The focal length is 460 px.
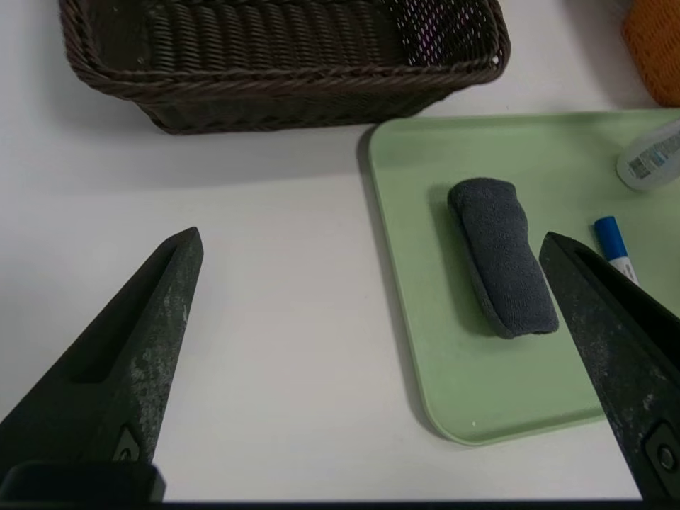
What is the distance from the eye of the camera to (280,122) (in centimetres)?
37.3

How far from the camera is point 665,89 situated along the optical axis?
0.463m

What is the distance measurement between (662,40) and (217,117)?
0.437 meters

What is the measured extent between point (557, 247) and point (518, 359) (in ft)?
0.837

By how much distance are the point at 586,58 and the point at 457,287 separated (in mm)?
319

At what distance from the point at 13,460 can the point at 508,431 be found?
12.86 inches

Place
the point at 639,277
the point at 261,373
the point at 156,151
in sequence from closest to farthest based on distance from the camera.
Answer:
the point at 261,373 < the point at 156,151 < the point at 639,277

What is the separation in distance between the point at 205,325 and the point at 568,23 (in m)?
0.501

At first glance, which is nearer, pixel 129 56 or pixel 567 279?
pixel 567 279

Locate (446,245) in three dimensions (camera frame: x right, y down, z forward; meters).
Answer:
(0.086, -0.008, 0.373)

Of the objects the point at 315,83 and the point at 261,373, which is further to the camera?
the point at 261,373

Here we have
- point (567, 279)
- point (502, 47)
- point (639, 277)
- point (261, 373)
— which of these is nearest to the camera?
point (567, 279)

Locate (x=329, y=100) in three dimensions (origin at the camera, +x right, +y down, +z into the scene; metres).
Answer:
(-0.008, -0.114, 0.338)

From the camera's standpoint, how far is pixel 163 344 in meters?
0.095

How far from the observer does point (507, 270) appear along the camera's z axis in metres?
0.328

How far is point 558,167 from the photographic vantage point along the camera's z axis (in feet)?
1.390

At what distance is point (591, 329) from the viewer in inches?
3.99

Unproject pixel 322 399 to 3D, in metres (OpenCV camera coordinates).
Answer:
(-0.012, 0.100, 0.314)

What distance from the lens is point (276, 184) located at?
370 mm

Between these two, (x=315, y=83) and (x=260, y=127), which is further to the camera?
(x=260, y=127)

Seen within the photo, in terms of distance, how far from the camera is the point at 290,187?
37.1cm

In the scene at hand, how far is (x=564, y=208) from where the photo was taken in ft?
1.337

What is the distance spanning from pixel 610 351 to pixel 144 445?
0.308ft
